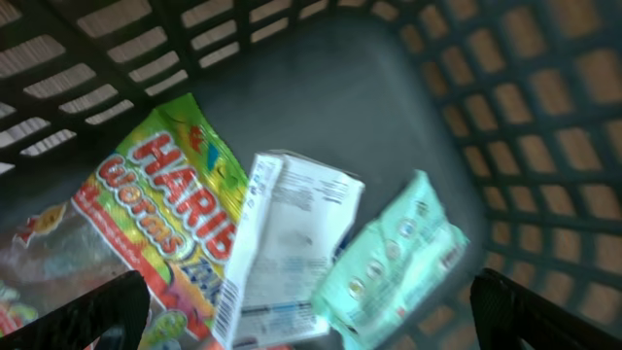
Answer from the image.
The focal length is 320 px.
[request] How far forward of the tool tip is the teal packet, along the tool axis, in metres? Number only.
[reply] 0.094
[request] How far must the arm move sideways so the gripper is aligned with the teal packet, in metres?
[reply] right: 0.059
